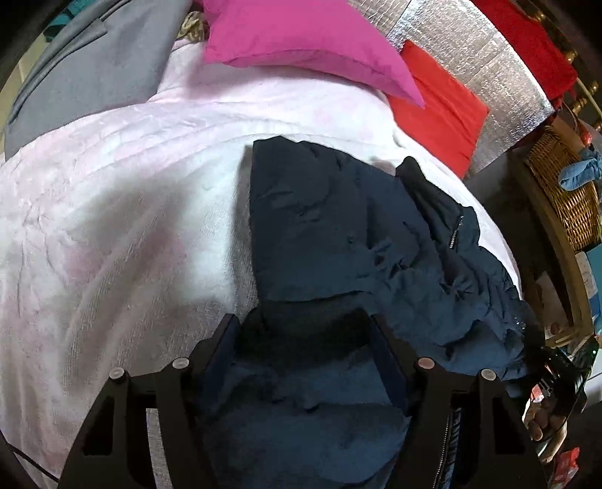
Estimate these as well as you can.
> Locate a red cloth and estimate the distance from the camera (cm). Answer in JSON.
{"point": [440, 105], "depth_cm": 51.9}
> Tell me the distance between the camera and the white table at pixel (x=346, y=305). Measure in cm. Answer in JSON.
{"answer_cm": null}
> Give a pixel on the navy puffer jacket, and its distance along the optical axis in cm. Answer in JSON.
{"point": [338, 225], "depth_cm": 15.3}
